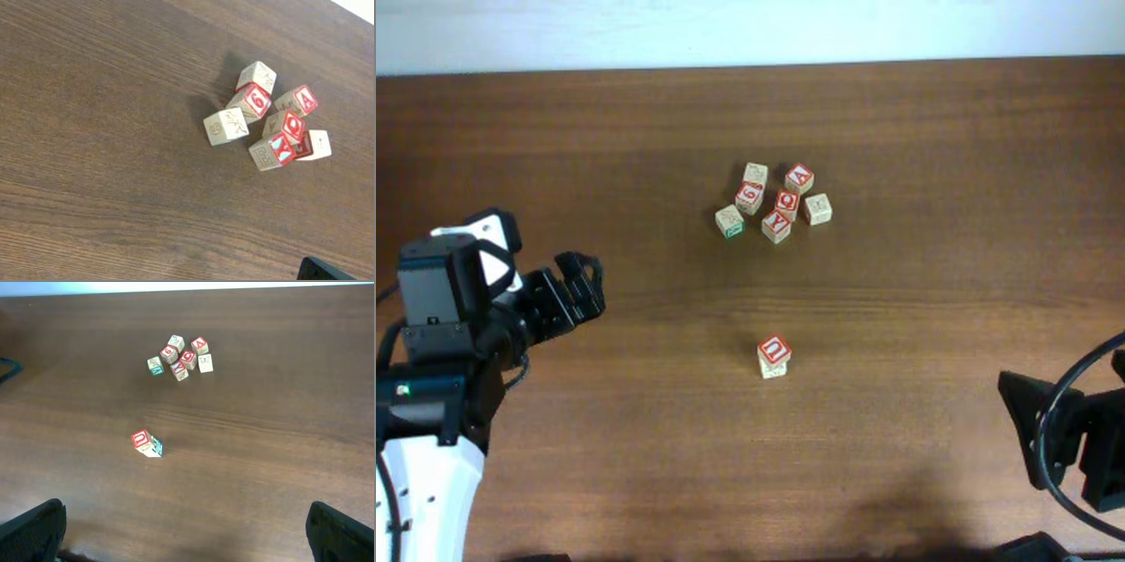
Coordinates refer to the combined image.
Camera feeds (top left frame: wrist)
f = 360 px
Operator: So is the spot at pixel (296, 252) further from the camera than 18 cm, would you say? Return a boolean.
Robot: True
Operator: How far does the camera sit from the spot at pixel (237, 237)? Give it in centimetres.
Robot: 38.5 cm
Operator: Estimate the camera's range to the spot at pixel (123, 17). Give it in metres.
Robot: 0.383 m
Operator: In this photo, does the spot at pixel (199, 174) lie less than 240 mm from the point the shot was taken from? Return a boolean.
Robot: False
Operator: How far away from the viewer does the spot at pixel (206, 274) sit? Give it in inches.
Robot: 13.8 in
